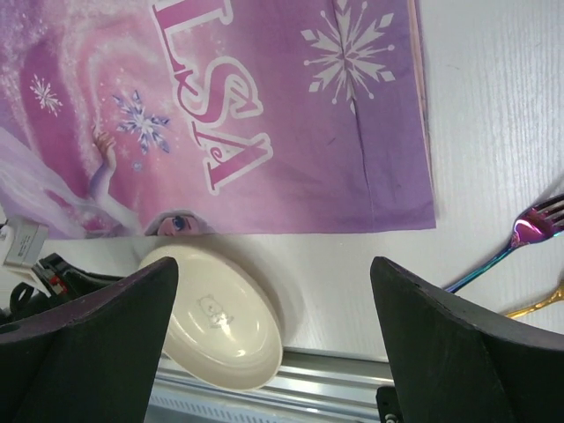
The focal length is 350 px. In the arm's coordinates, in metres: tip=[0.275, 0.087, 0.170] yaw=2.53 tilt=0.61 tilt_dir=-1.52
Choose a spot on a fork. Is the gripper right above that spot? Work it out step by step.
Fork: at (539, 224)
Where the gripper would land: (349, 171)
Error right in the picture: about 0.140 m
Error up in the picture: about -0.022 m
Picture right, in the arm's axes = (cos(yaw), sin(yaw)) = (cos(2.53), sin(2.53)) = (-0.819, 0.574)
Picture up, in the arm's axes = (-sin(yaw), cos(yaw)) = (-0.574, -0.819)
Move = error right * picture right + error up * picture up = 0.140 * (-0.819, 0.574) + (-0.022) * (-0.574, -0.819) = (-0.102, 0.098) m
Goal = tip + move = (0.275, 0.087) + (-0.102, 0.098) = (0.173, 0.185) m
Distance to move = sqrt((-0.102)^2 + 0.098^2) = 0.141 m
Lined up (within 0.02 m)? 0.141 >= 0.02, so no
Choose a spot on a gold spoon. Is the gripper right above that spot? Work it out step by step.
Gold spoon: at (557, 295)
Where the gripper would land: (349, 171)
Error right in the picture: about 0.166 m
Error up in the picture: about -0.078 m
Picture right, in the arm's axes = (cos(yaw), sin(yaw)) = (cos(2.53), sin(2.53)) = (-0.819, 0.574)
Picture up, in the arm's axes = (-sin(yaw), cos(yaw)) = (-0.574, -0.819)
Move = error right * picture right + error up * picture up = 0.166 * (-0.819, 0.574) + (-0.078) * (-0.574, -0.819) = (-0.091, 0.159) m
Goal = tip + move = (0.275, 0.087) + (-0.091, 0.159) = (0.184, 0.246) m
Distance to move = sqrt((-0.091)^2 + 0.159^2) = 0.183 m
Lined up (within 0.02 m)? 0.183 >= 0.02, so no
